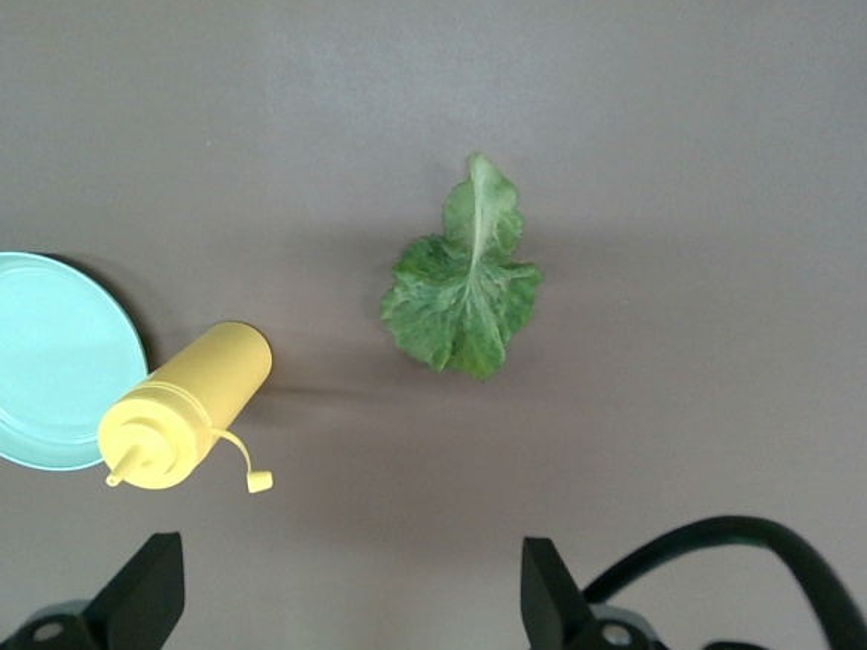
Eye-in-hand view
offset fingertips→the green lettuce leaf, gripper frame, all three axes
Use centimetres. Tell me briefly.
Travel 6.4 centimetres to the right, 5.7 centimetres up and 30.0 centimetres forward.

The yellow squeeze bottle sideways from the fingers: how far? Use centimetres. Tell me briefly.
12.4 centimetres to the left or so.

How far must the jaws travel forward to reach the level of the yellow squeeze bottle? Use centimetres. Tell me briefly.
17.2 centimetres forward.

